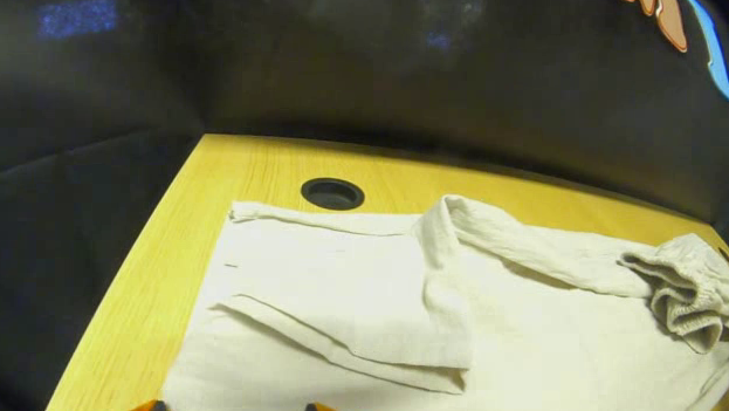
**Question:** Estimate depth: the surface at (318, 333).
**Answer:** Approximately 174 millimetres.

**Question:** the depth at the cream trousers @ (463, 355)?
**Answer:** Approximately 171 millimetres.

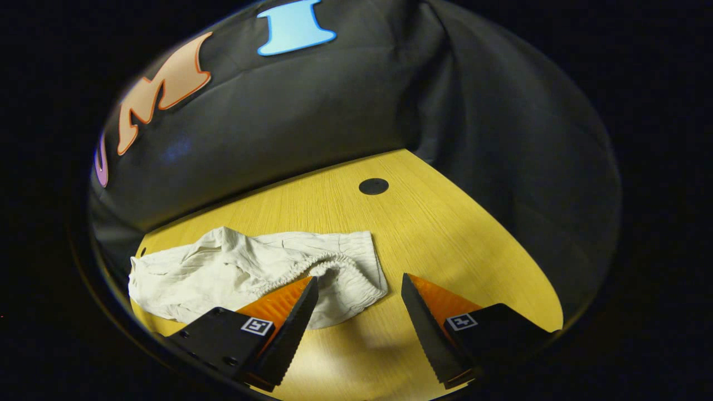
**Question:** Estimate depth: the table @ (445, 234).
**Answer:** Approximately 199 millimetres.

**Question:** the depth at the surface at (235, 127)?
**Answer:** Approximately 258 millimetres.

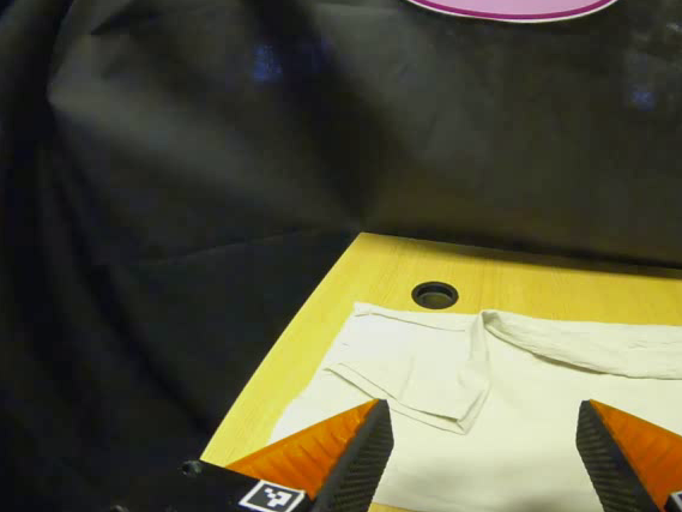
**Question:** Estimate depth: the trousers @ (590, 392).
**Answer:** Approximately 255 millimetres.

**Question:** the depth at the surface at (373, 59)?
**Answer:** Approximately 360 millimetres.

